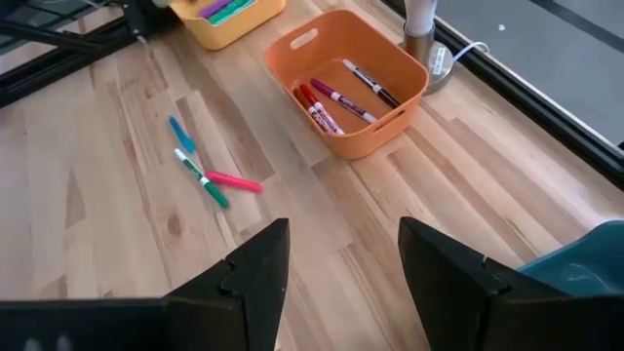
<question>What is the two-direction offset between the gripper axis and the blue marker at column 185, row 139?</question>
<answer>Left: 0.217 metres, down: 0.064 metres</answer>
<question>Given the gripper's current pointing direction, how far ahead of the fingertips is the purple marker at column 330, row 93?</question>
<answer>0.389 metres</answer>
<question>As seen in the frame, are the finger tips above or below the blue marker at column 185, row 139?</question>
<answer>Below</answer>
